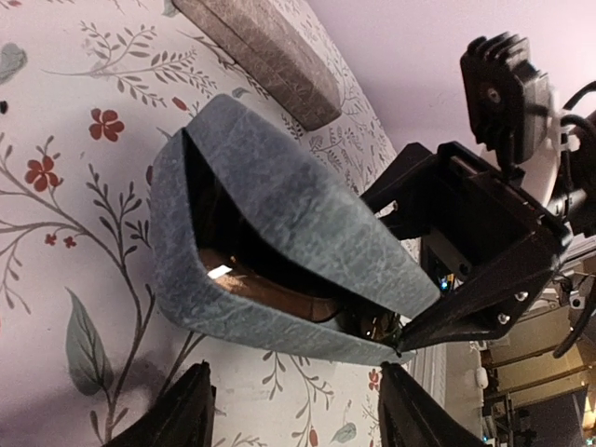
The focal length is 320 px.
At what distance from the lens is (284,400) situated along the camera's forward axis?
0.133 metres

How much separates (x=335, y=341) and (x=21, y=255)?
101mm

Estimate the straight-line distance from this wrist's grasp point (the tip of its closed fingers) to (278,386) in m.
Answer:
0.048

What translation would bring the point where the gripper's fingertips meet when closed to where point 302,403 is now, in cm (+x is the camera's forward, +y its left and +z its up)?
(4.7, -0.3, -4.0)

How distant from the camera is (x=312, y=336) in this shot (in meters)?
0.088

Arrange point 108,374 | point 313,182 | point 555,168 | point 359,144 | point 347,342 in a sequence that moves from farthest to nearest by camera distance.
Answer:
1. point 359,144
2. point 555,168
3. point 347,342
4. point 108,374
5. point 313,182

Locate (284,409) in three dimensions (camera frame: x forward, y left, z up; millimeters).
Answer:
(130, 5, -88)

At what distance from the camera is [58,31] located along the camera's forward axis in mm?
94

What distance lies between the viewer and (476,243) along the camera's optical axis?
0.538ft

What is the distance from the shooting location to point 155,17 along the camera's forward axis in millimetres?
151

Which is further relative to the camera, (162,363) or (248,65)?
(248,65)

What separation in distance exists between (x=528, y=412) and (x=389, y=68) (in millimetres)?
3669

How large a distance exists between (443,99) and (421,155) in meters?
0.478

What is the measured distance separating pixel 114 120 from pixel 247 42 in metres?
0.123

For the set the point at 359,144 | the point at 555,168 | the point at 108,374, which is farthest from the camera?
the point at 359,144

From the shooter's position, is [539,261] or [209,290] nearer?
[209,290]

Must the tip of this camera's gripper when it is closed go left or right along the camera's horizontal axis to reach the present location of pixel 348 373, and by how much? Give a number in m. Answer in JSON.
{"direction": "right", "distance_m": 0.034}

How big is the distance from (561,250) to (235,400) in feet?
0.523

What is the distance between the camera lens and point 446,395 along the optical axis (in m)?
0.344

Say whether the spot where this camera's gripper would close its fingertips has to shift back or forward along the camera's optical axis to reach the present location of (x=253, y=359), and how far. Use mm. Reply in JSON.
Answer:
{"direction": "forward", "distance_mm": 35}

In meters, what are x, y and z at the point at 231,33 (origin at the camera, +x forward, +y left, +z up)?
(0.188, 0.043, 0.127)

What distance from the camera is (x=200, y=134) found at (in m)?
0.077

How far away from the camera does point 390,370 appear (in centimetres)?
8.5

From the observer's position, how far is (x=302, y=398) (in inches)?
5.60

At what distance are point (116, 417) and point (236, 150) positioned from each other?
0.282 feet

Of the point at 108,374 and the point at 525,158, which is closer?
the point at 108,374

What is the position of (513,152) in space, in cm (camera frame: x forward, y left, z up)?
(11.4, -9.5, 2.9)
